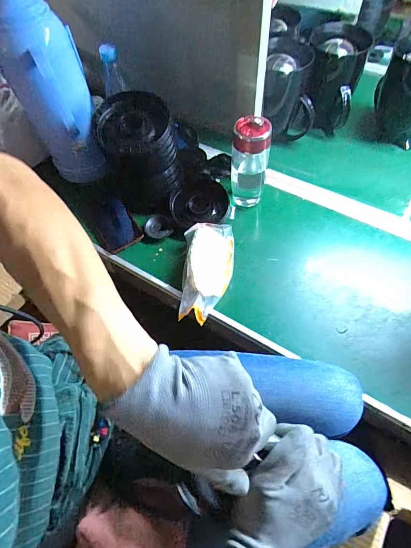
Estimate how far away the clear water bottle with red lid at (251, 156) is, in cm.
65.9
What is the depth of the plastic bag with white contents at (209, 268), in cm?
61.3
